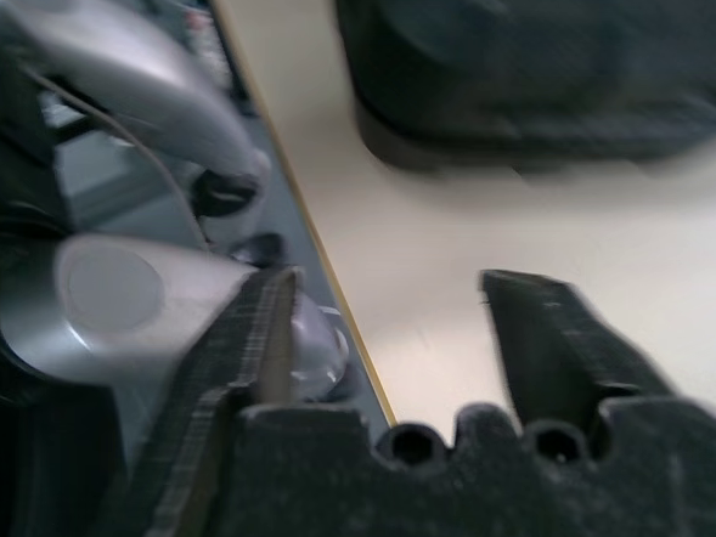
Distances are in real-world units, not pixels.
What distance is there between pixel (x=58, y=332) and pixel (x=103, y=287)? ~3.8 centimeters
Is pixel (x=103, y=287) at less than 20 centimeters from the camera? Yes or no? no
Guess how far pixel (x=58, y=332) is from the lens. ~28.0 centimeters
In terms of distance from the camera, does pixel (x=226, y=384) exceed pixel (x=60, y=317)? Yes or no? no
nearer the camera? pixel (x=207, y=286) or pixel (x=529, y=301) pixel (x=529, y=301)
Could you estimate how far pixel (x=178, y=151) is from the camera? ~53.2 centimeters
